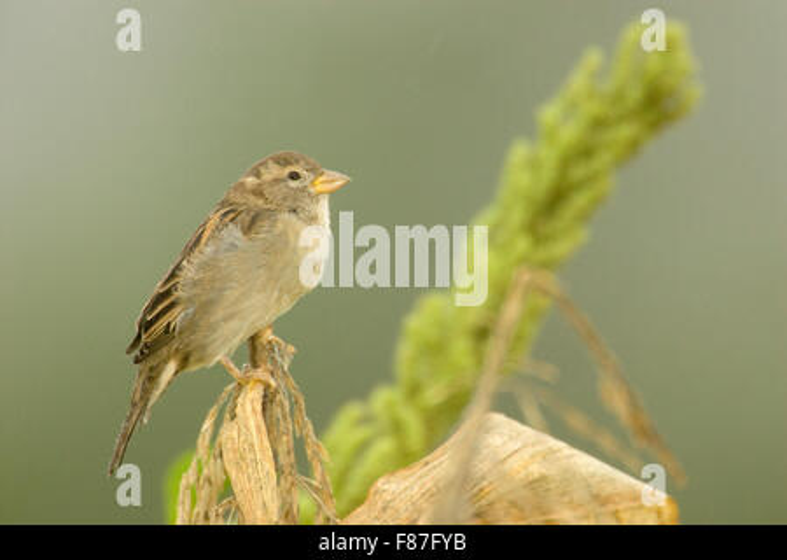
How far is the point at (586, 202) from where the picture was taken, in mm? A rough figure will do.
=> Approx. 569 mm
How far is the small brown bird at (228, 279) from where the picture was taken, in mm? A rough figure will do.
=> Approx. 597 mm
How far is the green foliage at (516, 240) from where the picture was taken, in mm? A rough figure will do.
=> Approx. 567 mm
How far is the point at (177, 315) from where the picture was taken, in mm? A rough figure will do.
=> Approx. 593 mm
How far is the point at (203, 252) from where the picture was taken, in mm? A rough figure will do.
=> Approx. 589 mm
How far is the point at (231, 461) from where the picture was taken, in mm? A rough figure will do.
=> Approx. 453 mm
